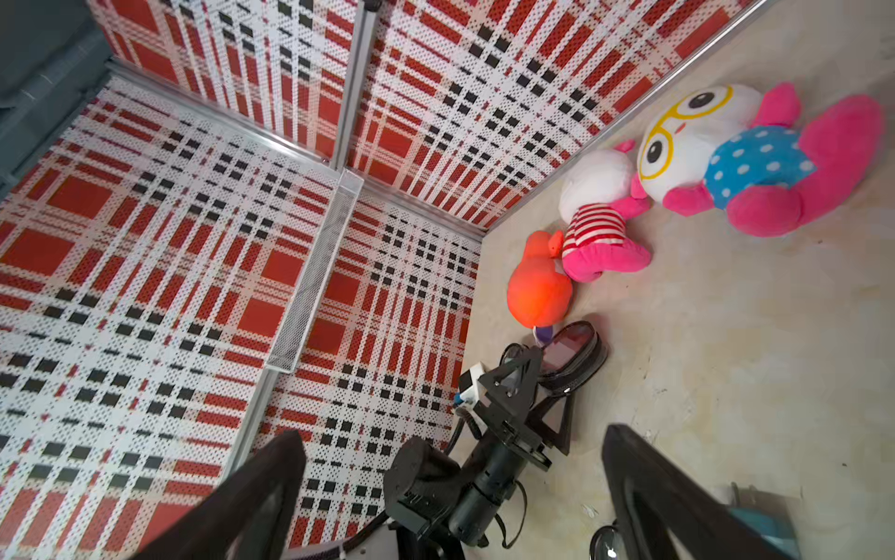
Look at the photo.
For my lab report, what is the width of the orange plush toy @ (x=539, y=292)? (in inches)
3.5 inches
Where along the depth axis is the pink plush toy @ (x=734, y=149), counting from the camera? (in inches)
11.6 inches
